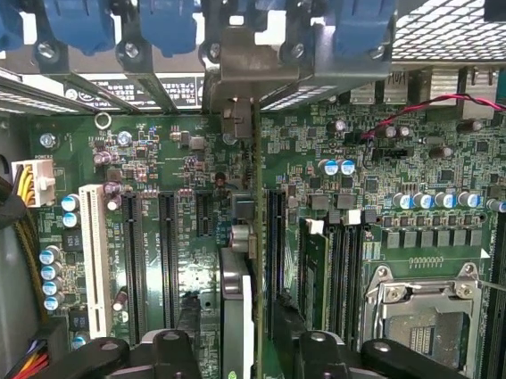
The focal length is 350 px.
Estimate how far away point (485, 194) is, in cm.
21.0
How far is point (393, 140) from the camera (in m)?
0.20
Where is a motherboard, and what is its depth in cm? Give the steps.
Pixel: (376, 234)
Edge pixels: (45, 266), (496, 243)
Span in pixels = sqrt((496 - 45)^2 + (266 - 243)^2) = 452 px
Real span: about 27.0 cm
Depth = focal length * real span / span in pixels = 350 * 27.0 / 452 = 20.9 cm
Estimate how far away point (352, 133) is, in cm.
19.4
